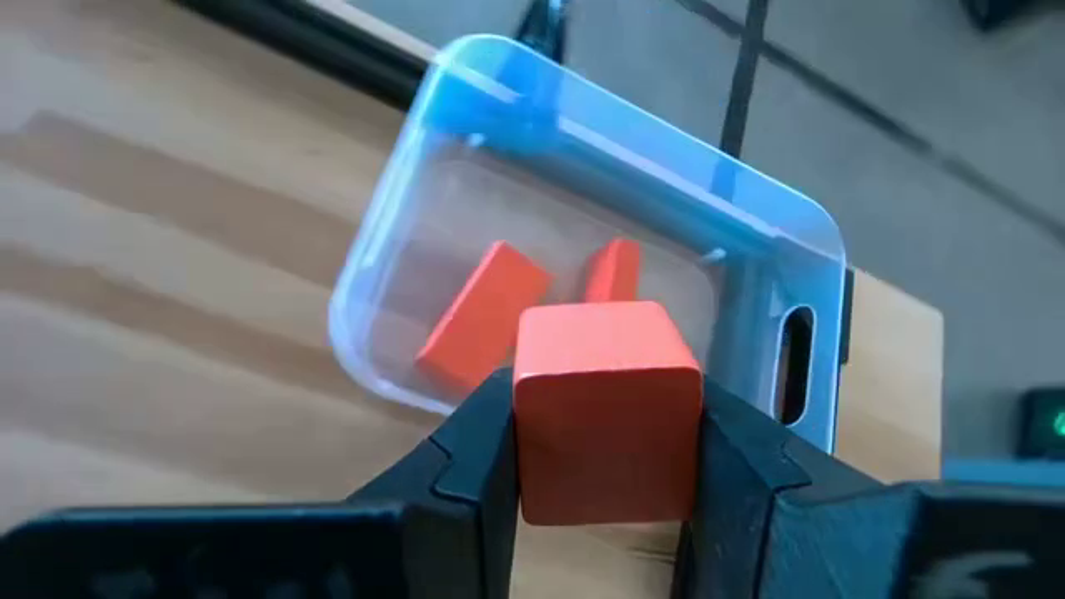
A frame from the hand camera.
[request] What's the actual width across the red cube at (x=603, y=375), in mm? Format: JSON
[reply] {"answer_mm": 29}
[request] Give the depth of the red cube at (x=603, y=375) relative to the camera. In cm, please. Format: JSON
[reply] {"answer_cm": 8.4}
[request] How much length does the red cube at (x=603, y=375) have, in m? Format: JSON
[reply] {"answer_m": 0.041}
